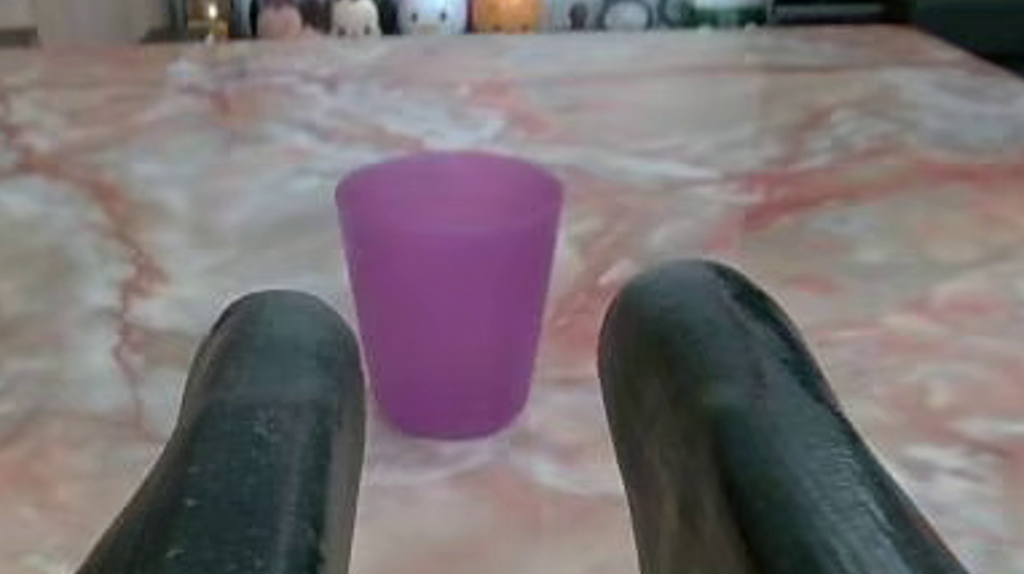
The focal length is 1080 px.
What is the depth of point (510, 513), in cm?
33.0
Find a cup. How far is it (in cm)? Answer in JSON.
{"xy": [451, 293], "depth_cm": 33.4}
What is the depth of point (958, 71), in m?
0.793
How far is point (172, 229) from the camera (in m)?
0.554
